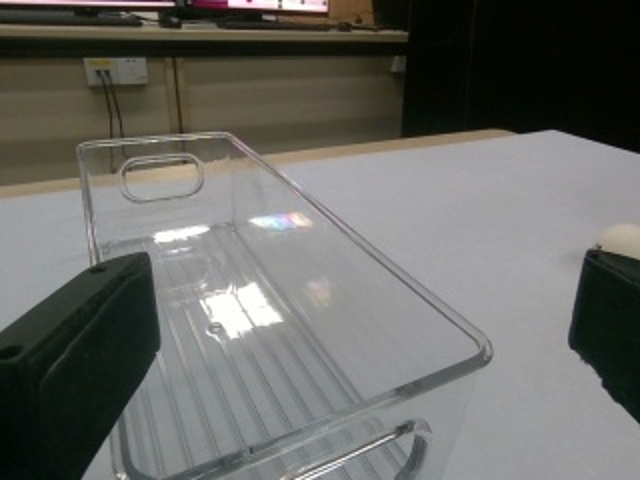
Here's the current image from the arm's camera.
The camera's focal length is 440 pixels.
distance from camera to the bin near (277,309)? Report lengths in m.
About 0.258 m.
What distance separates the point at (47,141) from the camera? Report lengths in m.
About 1.359 m.
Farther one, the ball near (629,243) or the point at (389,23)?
The point at (389,23).
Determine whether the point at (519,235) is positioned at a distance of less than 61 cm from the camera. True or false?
True.
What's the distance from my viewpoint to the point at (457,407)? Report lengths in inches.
About 5.4 in.
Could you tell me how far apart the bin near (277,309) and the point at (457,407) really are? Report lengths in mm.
About 139 mm.
